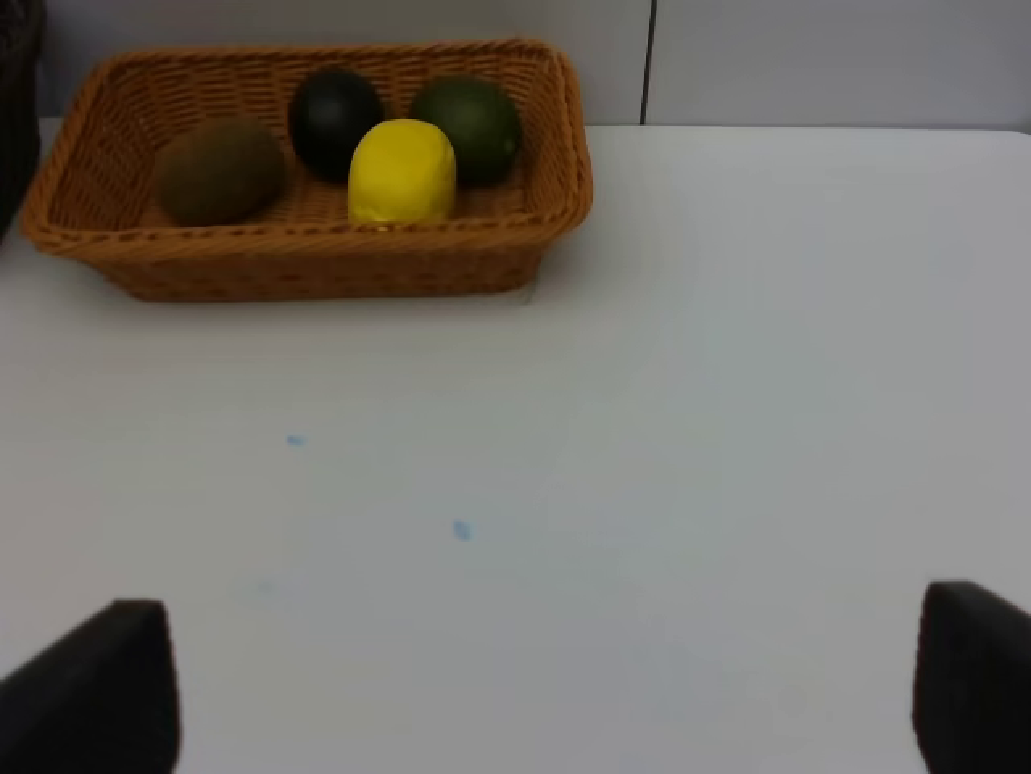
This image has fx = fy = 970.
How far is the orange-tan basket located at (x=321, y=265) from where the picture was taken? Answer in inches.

~19.9 in.

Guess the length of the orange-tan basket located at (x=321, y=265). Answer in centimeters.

~29.0 cm.

